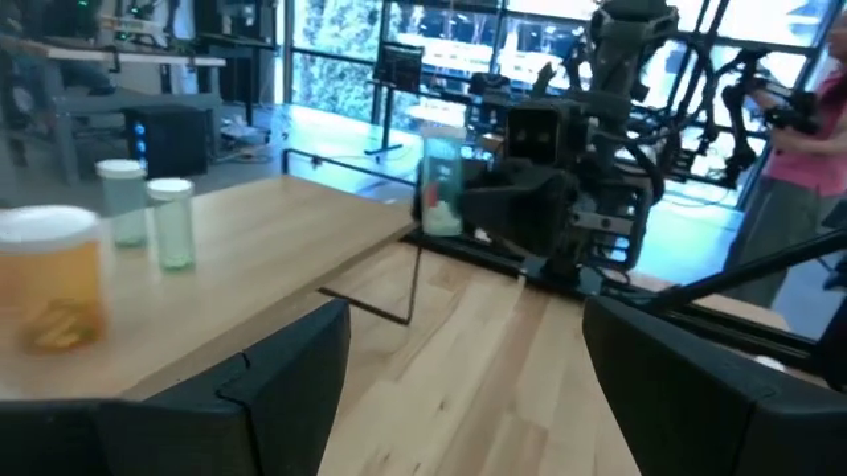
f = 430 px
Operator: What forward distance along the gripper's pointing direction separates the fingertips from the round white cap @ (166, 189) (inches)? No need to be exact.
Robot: About 7 inches
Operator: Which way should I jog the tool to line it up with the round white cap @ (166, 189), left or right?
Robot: Left
